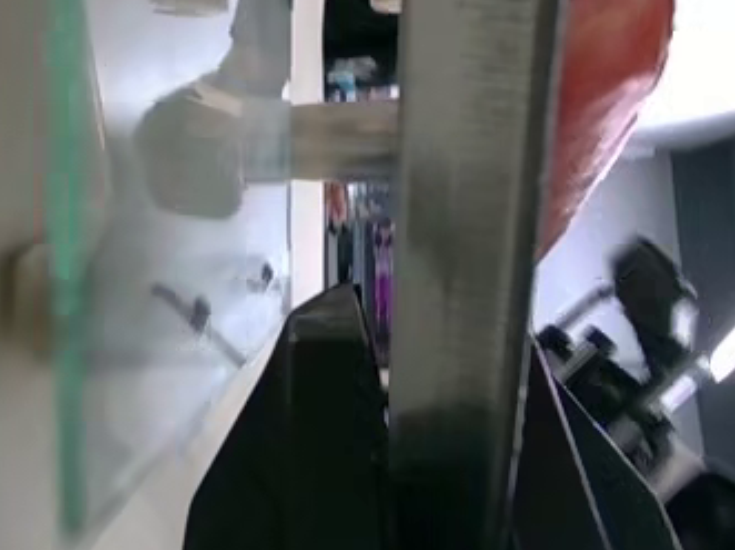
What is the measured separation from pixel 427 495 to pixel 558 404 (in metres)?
0.018

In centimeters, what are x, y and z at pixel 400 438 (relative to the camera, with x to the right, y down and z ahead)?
(0.2, 1.1, 6.1)

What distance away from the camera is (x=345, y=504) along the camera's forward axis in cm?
6.3

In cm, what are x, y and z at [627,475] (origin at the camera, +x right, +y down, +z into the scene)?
(2.1, 1.6, 7.2)

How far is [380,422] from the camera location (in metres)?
0.069

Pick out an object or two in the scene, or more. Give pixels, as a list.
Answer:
- door (85, 156)

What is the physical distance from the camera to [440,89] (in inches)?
2.17

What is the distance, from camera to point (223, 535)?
2.48 inches

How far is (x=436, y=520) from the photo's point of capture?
0.062 metres

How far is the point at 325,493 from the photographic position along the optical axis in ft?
0.208

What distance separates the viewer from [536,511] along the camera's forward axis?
0.064 metres

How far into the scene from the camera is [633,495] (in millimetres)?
70
